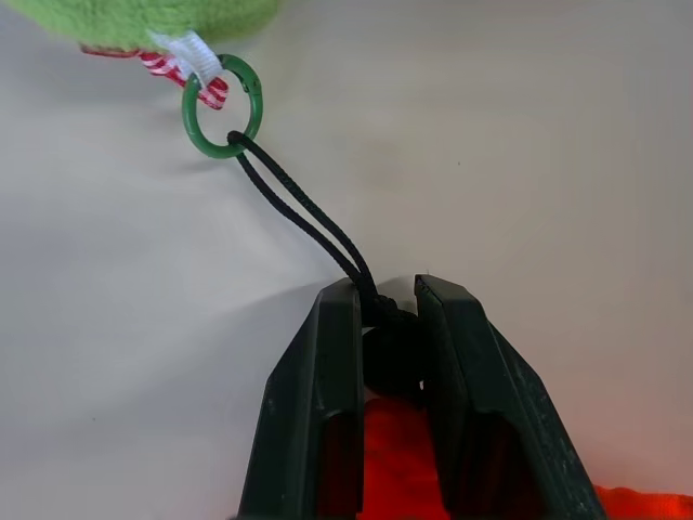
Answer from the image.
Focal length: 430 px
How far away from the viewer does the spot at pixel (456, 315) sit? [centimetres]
approximately 7.5 centimetres

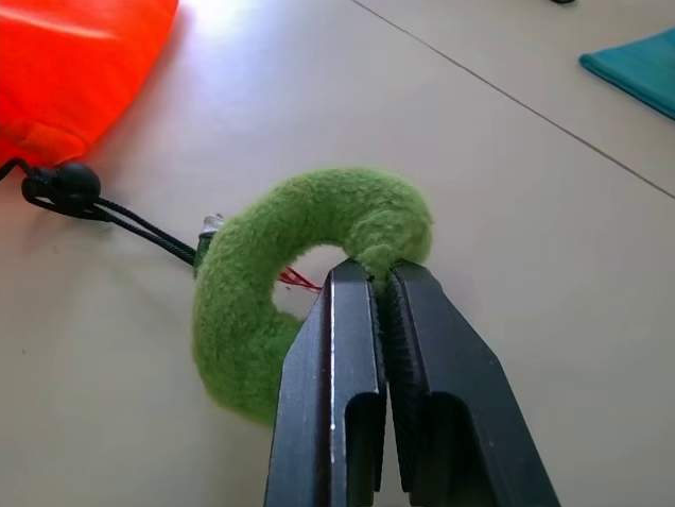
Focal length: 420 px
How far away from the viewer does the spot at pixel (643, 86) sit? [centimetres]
approximately 26.0 centimetres

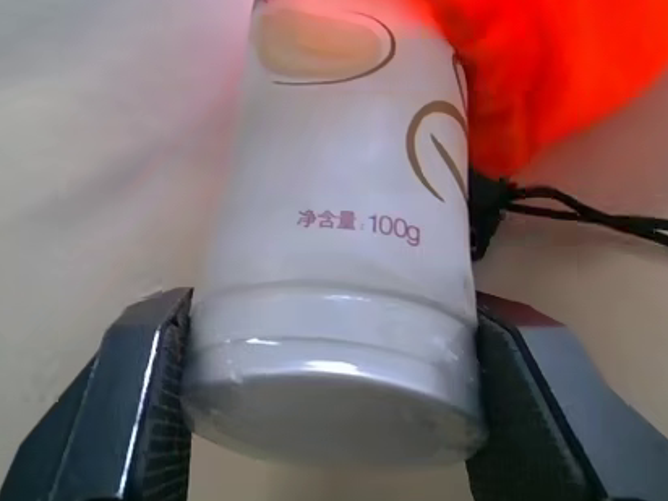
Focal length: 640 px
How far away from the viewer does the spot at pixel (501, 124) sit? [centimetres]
approximately 13.8 centimetres

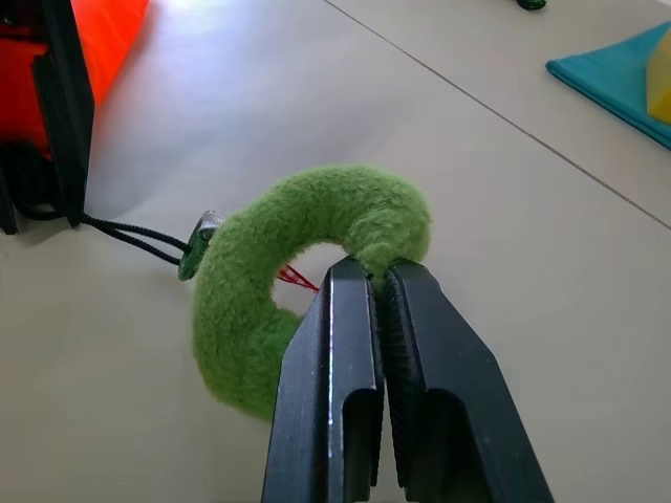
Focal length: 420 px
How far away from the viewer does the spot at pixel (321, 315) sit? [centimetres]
approximately 7.4 centimetres

